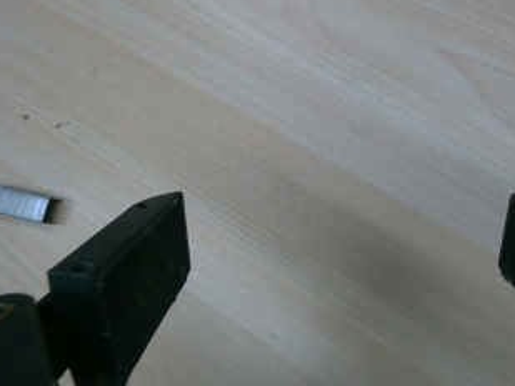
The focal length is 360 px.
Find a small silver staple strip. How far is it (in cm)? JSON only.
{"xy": [15, 203], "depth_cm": 16.8}
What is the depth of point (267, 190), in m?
0.16
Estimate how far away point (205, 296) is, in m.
0.16
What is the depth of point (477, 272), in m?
0.15
